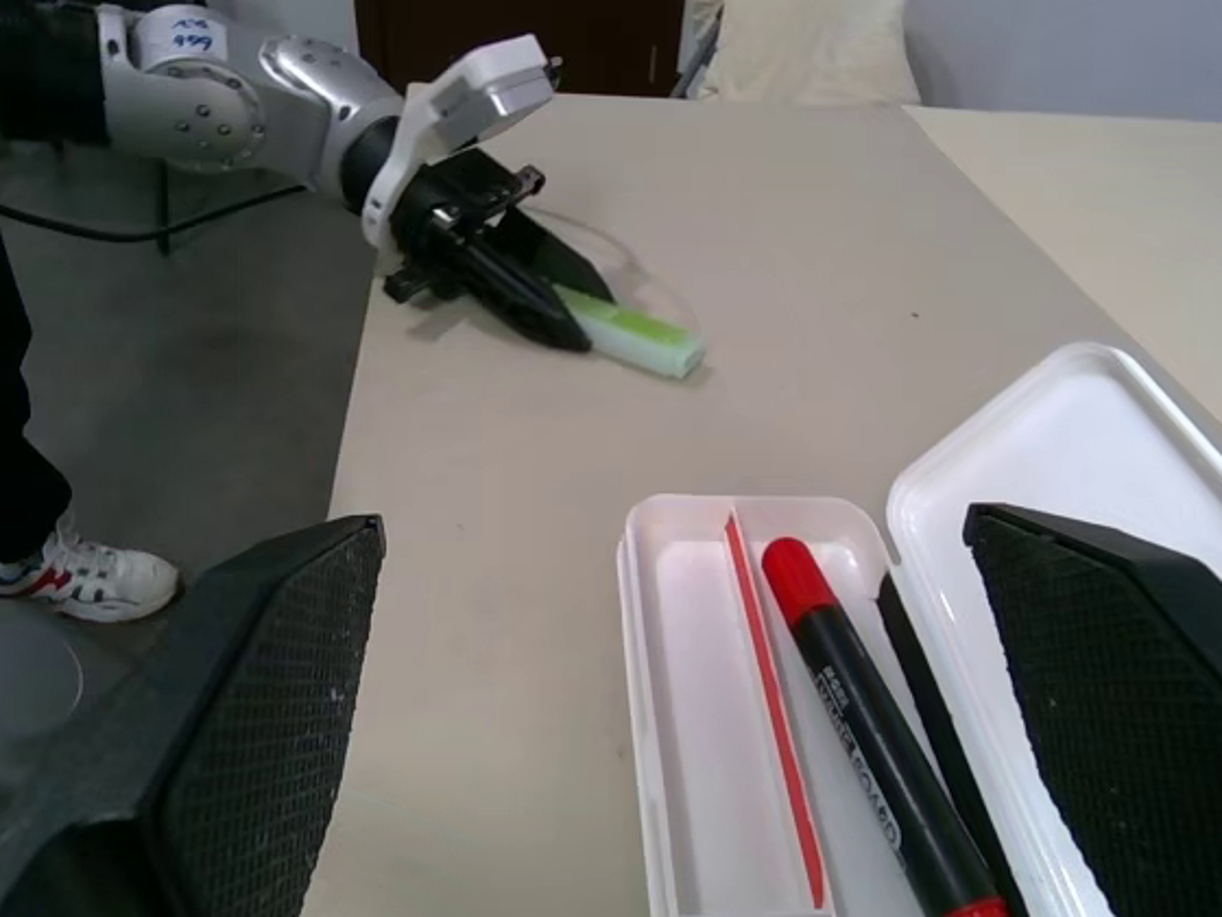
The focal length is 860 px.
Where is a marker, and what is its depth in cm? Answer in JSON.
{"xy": [939, 859], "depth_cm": 21.2}
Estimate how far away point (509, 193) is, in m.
0.390
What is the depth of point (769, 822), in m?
0.232
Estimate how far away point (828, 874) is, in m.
0.223
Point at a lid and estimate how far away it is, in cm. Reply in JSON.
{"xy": [1085, 439], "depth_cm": 24.7}
